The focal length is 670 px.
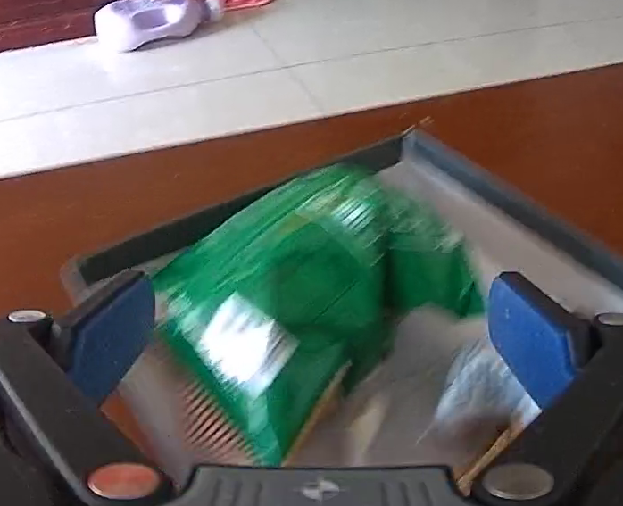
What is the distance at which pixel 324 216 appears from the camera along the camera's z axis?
21.0 cm

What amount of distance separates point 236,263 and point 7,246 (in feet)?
0.528

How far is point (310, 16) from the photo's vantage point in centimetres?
179.1

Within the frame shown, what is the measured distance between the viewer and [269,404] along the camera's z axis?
0.598 feet

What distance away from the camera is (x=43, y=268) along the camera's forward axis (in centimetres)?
30.1

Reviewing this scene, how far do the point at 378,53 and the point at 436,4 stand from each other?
440 millimetres

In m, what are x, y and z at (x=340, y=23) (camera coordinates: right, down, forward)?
(0.078, -0.618, 1.739)

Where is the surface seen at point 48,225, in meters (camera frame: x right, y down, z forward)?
(-0.135, -0.011, 0.327)

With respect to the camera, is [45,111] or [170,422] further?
[45,111]

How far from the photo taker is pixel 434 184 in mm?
312

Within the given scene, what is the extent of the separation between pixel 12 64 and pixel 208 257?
1.608 m

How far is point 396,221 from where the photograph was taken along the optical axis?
0.206 metres

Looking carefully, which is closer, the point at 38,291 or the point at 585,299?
the point at 585,299

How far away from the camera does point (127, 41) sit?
1572 mm

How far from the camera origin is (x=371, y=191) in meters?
0.211

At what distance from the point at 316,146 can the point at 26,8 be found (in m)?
1.542

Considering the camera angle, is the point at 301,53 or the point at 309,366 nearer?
the point at 309,366

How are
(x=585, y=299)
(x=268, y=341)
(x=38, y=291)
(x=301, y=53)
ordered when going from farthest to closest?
(x=301, y=53)
(x=38, y=291)
(x=585, y=299)
(x=268, y=341)

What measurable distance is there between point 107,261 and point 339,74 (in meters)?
1.322

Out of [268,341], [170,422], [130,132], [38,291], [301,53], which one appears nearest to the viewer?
[268,341]

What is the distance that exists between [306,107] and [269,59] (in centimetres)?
26.6

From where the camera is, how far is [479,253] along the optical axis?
301 mm

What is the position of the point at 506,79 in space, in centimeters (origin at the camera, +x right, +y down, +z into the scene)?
(45.6, -39.3, 147.5)
